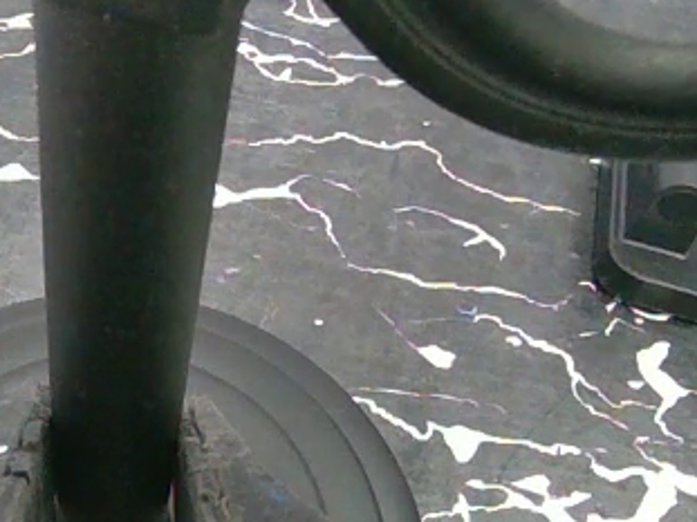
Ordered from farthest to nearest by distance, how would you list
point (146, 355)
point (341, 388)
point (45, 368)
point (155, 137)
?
point (341, 388)
point (45, 368)
point (146, 355)
point (155, 137)

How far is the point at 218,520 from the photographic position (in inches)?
3.65

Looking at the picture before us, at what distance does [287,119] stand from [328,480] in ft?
0.37

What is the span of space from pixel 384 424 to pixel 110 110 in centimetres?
13.3

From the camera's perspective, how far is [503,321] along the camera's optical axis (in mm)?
228

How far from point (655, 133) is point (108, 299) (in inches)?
2.08

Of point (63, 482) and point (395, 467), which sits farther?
point (395, 467)

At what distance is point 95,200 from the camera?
8.9cm

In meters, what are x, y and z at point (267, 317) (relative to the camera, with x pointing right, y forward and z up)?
(-0.018, 0.214, -0.012)

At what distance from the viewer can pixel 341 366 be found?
21.0cm

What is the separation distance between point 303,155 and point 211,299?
0.05 m

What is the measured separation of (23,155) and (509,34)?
0.18m

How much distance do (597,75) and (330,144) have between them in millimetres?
182

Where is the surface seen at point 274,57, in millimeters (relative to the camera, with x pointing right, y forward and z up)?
(-21, 275, 57)

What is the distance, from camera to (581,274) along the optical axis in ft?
0.79

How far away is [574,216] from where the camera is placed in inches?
10.04

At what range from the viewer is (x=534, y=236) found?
0.25m

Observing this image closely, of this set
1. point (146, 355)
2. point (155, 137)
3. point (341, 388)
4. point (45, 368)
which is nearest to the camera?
point (155, 137)

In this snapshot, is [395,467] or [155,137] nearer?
[155,137]

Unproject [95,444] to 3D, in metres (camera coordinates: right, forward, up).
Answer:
(-0.032, 0.118, -0.023)

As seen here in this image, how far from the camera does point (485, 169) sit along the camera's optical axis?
0.853 feet

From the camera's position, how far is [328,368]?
0.21m

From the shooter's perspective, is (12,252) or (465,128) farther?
(465,128)
